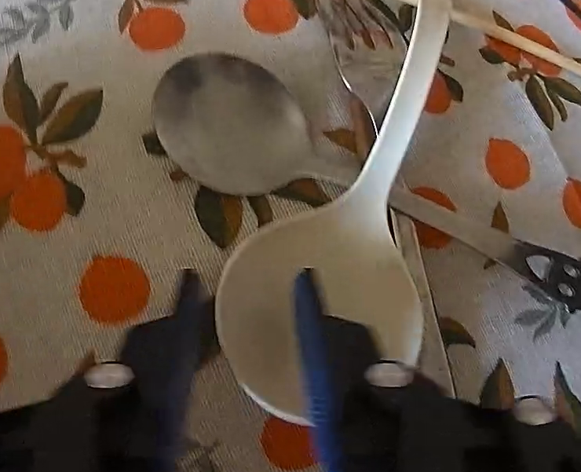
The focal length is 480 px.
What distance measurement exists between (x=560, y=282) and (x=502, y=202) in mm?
36

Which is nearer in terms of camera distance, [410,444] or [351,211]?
[410,444]

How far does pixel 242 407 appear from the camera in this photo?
5.14 inches

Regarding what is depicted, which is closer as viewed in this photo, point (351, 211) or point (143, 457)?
point (143, 457)

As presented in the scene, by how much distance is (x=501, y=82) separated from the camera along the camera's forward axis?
0.582ft

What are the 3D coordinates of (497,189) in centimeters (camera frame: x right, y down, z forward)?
(7.5, -1.5, 16.3)

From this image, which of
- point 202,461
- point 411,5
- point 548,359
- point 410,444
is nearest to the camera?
point 410,444

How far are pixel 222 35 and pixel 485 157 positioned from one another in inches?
4.17

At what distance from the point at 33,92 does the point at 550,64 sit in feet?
0.705

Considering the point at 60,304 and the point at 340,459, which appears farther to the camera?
the point at 60,304

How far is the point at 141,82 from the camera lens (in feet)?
0.496

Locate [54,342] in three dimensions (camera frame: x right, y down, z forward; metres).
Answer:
(-0.067, 0.033, 0.125)

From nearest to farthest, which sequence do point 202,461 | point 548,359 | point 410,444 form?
1. point 410,444
2. point 202,461
3. point 548,359

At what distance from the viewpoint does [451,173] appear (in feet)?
0.530

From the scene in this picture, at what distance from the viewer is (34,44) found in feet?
0.486

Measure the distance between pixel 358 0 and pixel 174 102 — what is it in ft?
0.300

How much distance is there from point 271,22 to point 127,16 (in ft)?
0.178

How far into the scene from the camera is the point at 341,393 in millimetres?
82

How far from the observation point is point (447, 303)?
149 mm

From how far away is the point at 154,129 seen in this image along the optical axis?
147mm

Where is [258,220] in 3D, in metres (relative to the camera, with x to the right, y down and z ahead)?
(-0.010, -0.005, 0.146)

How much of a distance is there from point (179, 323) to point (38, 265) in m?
0.061

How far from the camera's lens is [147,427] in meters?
0.074
